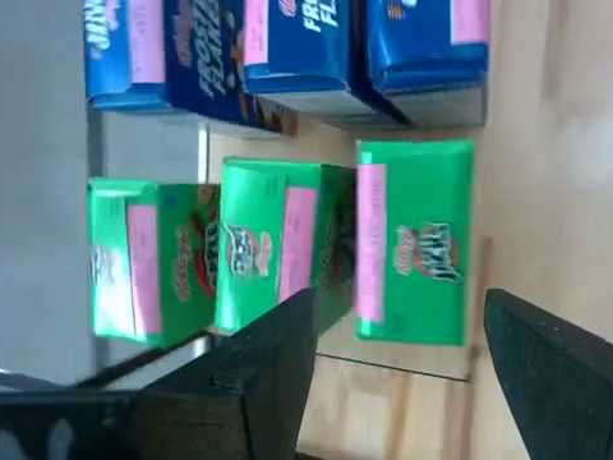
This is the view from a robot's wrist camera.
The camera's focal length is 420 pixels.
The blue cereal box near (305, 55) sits 9 cm from the gripper's fingertips.
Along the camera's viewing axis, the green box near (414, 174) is 14 cm out.
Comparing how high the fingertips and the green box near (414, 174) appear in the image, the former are lower.
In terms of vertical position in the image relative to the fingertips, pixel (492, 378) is further down.
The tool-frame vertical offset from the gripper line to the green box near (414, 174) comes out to 3 cm up.
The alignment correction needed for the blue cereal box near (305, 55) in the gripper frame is 3 cm left and 6 cm up.
